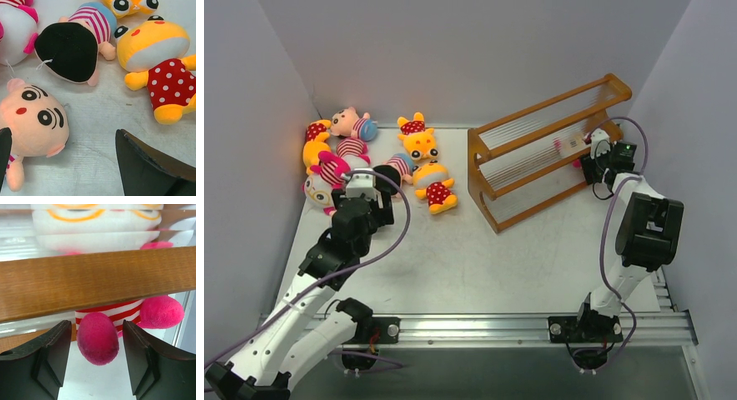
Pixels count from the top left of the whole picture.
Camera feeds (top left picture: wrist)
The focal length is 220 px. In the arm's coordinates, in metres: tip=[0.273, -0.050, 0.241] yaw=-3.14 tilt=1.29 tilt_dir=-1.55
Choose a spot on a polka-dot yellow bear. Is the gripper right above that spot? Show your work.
Polka-dot yellow bear: at (166, 67)
Where the gripper would land: (77, 171)
Gap right in the picture ≈ 0.142 m
Gap up in the picture ≈ 0.152 m
Picture right, in the arm's axes = (cos(yaw), sin(yaw)) = (cos(-3.14), sin(-3.14)) = (-1.000, -0.002)
Picture up, in the arm's axes = (-sin(yaw), cos(yaw)) = (0.002, -1.000)
Move = gap right * picture right + gap up * picture up = 0.142 * (-1.000, -0.002) + 0.152 * (0.002, -1.000) = (-0.142, -0.152) m
Target = tip + move = (0.273, -0.050) + (-0.142, -0.152) = (0.131, -0.202) m
Distance to move = sqrt((-0.142)^2 + (-0.152)^2) = 0.208 m
Lined up (within 0.02 m)? 0.208 >= 0.02, so no
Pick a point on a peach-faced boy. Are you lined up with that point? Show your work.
Peach-faced boy: at (31, 119)
Where the gripper would land: (77, 171)
Gap right in the picture ≈ -0.058 m
Gap up in the picture ≈ 0.055 m
Picture right, in the arm's axes = (cos(yaw), sin(yaw)) = (cos(-3.14), sin(-3.14)) = (-1.000, -0.002)
Picture up, in the arm's axes = (-sin(yaw), cos(yaw)) = (0.002, -1.000)
Move = gap right * picture right + gap up * picture up = -0.058 * (-1.000, -0.002) + 0.055 * (0.002, -1.000) = (0.058, -0.055) m
Target = tip + move = (0.273, -0.050) + (0.058, -0.055) = (0.331, -0.105) m
Distance to move = sqrt(0.058^2 + (-0.055)^2) = 0.080 m
Lined up (within 0.02 m)? 0.080 >= 0.02, so no
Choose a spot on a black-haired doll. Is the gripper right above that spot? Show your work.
Black-haired doll: at (67, 48)
Where the gripper would land: (77, 171)
Gap right in the picture ≈ -0.013 m
Gap up in the picture ≈ 0.175 m
Picture right, in the arm's axes = (cos(yaw), sin(yaw)) = (cos(-3.14), sin(-3.14)) = (-1.000, -0.002)
Picture up, in the arm's axes = (-sin(yaw), cos(yaw)) = (0.002, -1.000)
Move = gap right * picture right + gap up * picture up = -0.013 * (-1.000, -0.002) + 0.175 * (0.002, -1.000) = (0.013, -0.175) m
Target = tip + move = (0.273, -0.050) + (0.013, -0.175) = (0.286, -0.225) m
Distance to move = sqrt(0.013^2 + (-0.175)^2) = 0.175 m
Lined up (within 0.02 m)? 0.175 >= 0.02, so no
